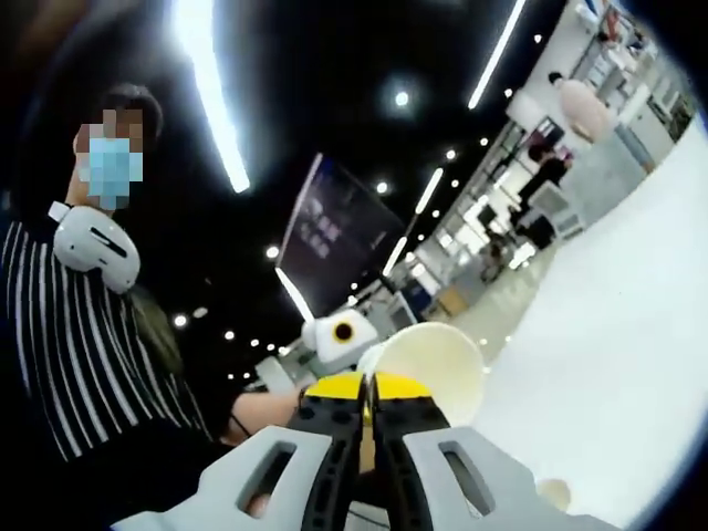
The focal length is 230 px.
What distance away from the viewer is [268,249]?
3.172 meters

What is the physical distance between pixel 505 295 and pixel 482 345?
1449mm

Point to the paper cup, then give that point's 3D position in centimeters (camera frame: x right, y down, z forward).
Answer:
[437, 360], at (4.5, 5.6, 13.5)

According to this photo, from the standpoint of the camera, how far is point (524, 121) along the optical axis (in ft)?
10.757

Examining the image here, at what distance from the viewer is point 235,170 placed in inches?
53.01

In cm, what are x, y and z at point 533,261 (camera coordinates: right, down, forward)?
(336.6, -15.9, 384.9)

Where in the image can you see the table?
(620,365)

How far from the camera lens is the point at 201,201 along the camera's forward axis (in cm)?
189.8

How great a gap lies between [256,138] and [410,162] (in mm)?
2646

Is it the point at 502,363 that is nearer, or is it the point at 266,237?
the point at 502,363

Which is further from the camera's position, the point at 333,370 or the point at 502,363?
the point at 502,363

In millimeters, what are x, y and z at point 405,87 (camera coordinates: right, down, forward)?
(494, -2267, 2262)

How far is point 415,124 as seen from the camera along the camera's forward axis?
2942 mm

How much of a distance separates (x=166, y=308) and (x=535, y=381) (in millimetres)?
3905

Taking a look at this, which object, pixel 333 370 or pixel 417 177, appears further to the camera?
pixel 417 177

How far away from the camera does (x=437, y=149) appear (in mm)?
3770

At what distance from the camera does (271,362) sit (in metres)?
5.629

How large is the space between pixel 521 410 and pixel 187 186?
8.647ft

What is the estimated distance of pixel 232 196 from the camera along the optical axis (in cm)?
213.9
